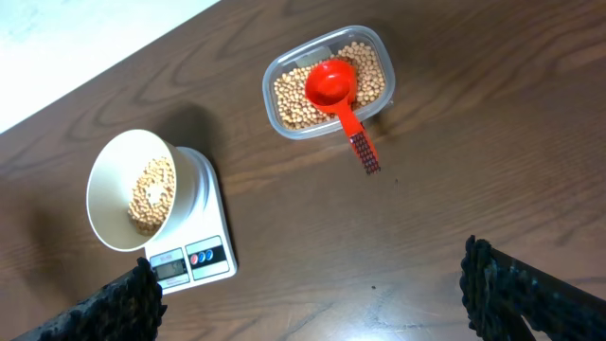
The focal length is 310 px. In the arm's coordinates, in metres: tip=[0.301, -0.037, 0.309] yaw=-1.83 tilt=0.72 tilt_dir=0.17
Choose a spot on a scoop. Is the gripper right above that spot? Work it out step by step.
Scoop: pixel (331, 84)
Going straight down, the gripper lands at: (388, 247)
Gap right in the picture ≈ -0.053 m
Gap up in the picture ≈ 0.201 m
Picture right, in the arm's axes = (cos(yaw), sin(yaw)) = (cos(-1.83), sin(-1.83)) = (-0.256, -0.967)
Picture up, in the arm's axes = (-sin(yaw), cos(yaw)) = (0.967, -0.256)
Move = gap right · picture right + gap up · picture up = -0.053 · (-0.256, -0.967) + 0.201 · (0.967, -0.256) = (0.208, 0.000) m
Goal = tip + move = (0.301, -0.037) + (0.208, 0.000) = (0.509, -0.037) m
Length of the move = √(0.208² + 0.000²) = 0.208 m
Lined up (within 0.02 m)? 0.208 ≥ 0.02, so no
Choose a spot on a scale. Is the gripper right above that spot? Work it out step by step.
Scale: pixel (190, 255)
Going straight down, the gripper lands at: (388, 247)
Gap right in the picture ≈ -0.291 m
Gap up in the picture ≈ -0.017 m
Picture right, in the arm's axes = (cos(yaw), sin(yaw)) = (cos(-1.83), sin(-1.83)) = (-0.256, -0.967)
Picture up, in the arm's axes = (-sin(yaw), cos(yaw)) = (0.967, -0.256)
Move = gap right · picture right + gap up · picture up = -0.291 · (-0.256, -0.967) + (-0.017) · (0.967, -0.256) = (0.058, 0.286) m
Goal = tip + move = (0.301, -0.037) + (0.058, 0.286) = (0.359, 0.249) m
Length of the move = √(0.058² + 0.286²) = 0.292 m
Lined up (within 0.02 m)? 0.292 ≥ 0.02, so no
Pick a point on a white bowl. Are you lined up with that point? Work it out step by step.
White bowl: pixel (135, 147)
Going straight down, the gripper lands at: (388, 247)
Gap right in the picture ≈ -0.354 m
Gap up in the picture ≈ 0.142 m
Picture right, in the arm's axes = (cos(yaw), sin(yaw)) = (cos(-1.83), sin(-1.83)) = (-0.256, -0.967)
Picture up, in the arm's axes = (-sin(yaw), cos(yaw)) = (0.967, -0.256)
Move = gap right · picture right + gap up · picture up = -0.354 · (-0.256, -0.967) + 0.142 · (0.967, -0.256) = (0.228, 0.306) m
Goal = tip + move = (0.301, -0.037) + (0.228, 0.306) = (0.529, 0.269) m
Length of the move = √(0.228² + 0.306²) = 0.382 m
Lined up (within 0.02 m)? 0.382 ≥ 0.02, so no
